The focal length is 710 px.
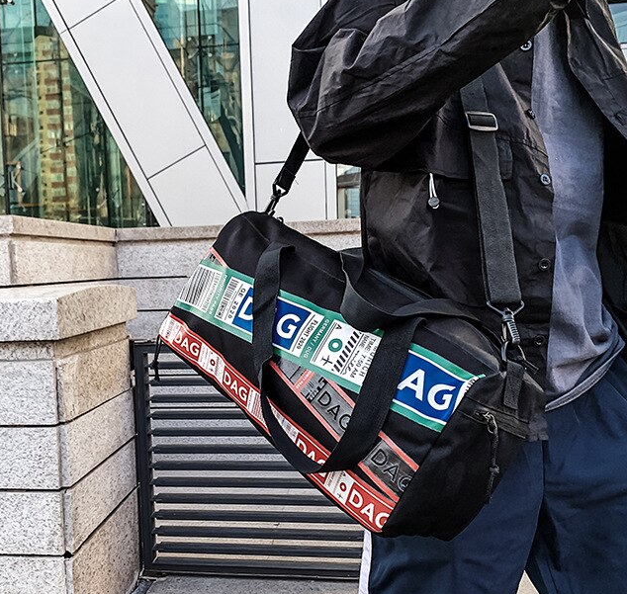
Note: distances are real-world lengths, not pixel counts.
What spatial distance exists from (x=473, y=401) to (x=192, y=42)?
7.19m

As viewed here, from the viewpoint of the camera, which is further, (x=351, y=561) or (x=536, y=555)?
(x=351, y=561)

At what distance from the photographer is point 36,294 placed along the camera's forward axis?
7.57 feet

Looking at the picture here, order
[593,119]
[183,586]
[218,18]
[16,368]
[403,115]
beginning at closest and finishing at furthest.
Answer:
[403,115], [593,119], [16,368], [183,586], [218,18]

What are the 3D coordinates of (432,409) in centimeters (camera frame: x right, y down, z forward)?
(18, 17, 109)

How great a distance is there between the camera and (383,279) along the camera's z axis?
1.24 meters

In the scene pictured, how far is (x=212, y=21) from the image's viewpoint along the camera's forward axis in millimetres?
7449

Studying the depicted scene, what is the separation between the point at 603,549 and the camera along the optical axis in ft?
4.23

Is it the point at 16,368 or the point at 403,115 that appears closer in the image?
the point at 403,115

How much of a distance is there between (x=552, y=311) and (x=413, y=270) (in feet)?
0.86

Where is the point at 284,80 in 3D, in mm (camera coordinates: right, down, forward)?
(-297, -2207, 7299)

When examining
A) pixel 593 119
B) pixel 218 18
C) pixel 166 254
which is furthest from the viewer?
pixel 218 18

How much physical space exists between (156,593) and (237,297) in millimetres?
1894

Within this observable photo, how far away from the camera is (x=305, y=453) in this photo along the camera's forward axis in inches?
47.3

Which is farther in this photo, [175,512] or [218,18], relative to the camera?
[218,18]

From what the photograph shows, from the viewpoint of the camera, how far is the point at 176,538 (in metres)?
3.28

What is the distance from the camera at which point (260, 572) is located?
9.53 feet

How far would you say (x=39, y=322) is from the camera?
211 centimetres

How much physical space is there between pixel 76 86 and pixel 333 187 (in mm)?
3021

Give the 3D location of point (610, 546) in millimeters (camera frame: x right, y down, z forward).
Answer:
(539, 452, 1285)

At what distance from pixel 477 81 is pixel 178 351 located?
0.76 m

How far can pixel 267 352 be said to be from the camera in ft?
4.01

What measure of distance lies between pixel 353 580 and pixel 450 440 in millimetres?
2056
